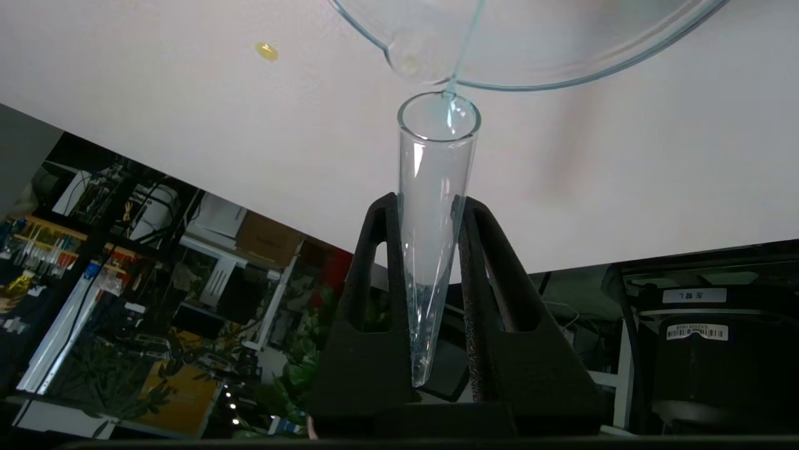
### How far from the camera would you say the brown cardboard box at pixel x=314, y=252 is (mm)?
3158

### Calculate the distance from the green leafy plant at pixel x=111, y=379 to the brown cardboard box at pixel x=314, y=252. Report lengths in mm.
1497

